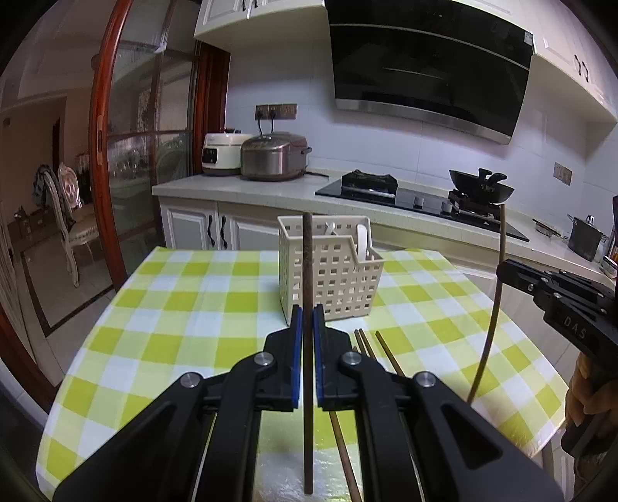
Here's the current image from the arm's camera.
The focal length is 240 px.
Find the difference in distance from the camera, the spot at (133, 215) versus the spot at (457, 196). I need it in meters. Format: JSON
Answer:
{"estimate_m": 0.205}
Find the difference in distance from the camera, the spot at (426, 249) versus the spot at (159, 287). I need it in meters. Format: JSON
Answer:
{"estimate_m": 0.260}
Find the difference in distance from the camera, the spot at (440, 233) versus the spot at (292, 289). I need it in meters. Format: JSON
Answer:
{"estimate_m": 0.296}
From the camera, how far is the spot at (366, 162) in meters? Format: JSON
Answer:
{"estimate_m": 1.151}
